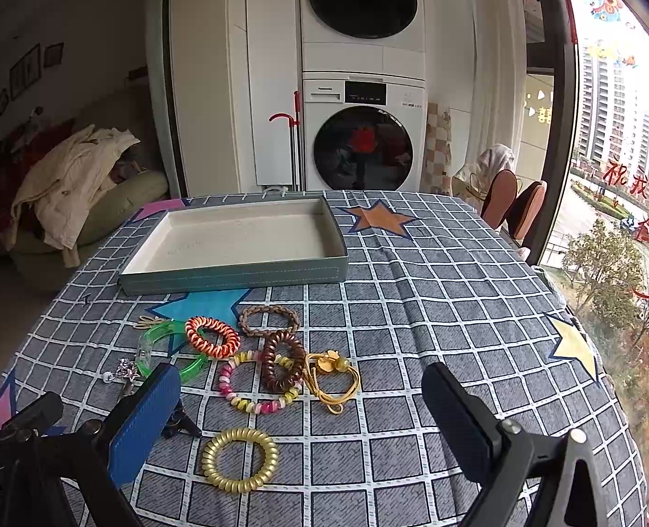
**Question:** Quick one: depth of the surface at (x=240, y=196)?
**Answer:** The camera is 59.0 centimetres from the surface at (x=240, y=196).

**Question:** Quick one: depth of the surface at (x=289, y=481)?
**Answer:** The camera is 15.4 centimetres from the surface at (x=289, y=481).

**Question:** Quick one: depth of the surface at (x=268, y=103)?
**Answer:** The camera is 124.0 centimetres from the surface at (x=268, y=103).

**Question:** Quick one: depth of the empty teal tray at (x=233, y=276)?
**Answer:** The camera is 31.8 centimetres from the empty teal tray at (x=233, y=276).

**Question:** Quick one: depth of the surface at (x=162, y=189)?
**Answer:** The camera is 112.6 centimetres from the surface at (x=162, y=189).

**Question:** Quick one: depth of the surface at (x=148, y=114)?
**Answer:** The camera is 114.0 centimetres from the surface at (x=148, y=114).

